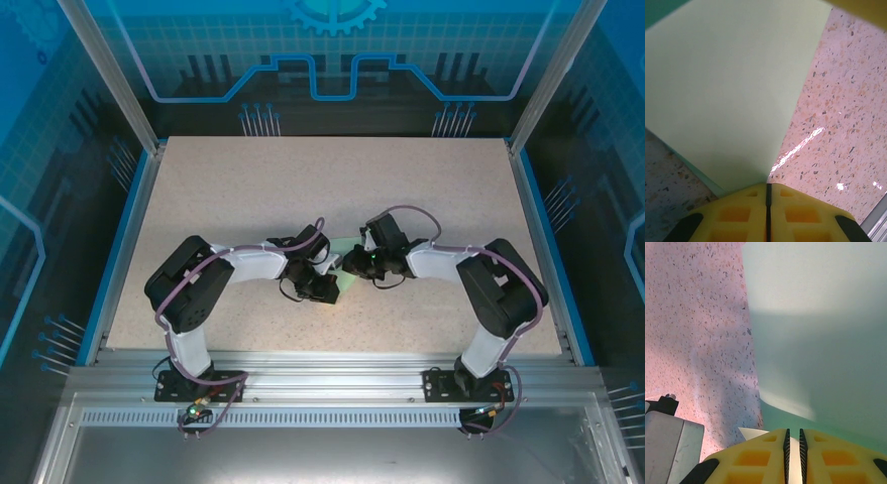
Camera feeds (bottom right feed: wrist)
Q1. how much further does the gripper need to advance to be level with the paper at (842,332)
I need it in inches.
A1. Around 0.8 in to go.

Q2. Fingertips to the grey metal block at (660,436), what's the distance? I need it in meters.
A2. My estimate: 0.055 m.

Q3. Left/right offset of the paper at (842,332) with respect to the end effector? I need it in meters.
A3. 0.021 m to the right, roughly.

